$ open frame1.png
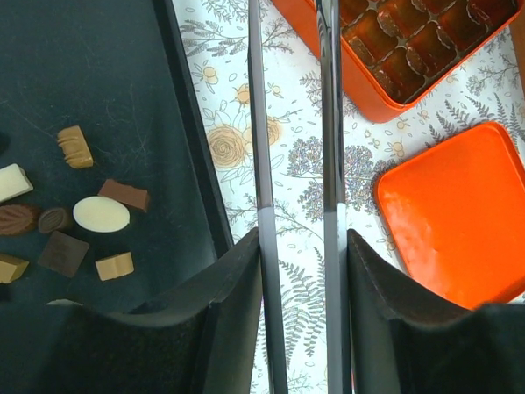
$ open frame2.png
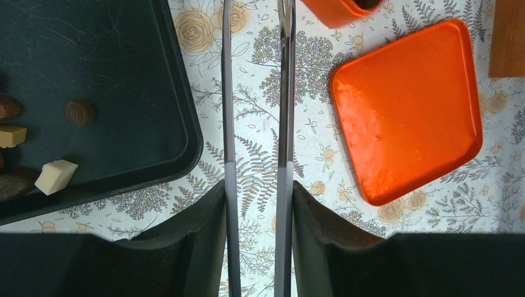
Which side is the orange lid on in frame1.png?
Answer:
right
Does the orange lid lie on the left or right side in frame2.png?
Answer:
right
